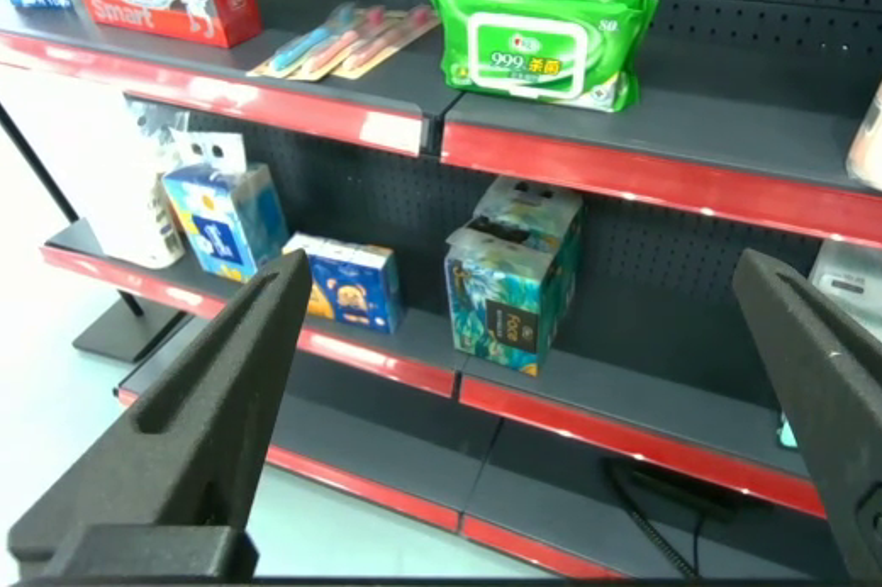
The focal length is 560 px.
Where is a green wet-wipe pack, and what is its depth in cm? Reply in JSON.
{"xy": [543, 36], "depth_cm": 50.4}
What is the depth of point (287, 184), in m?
1.006
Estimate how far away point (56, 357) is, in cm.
131.5
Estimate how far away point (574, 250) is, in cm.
79.0
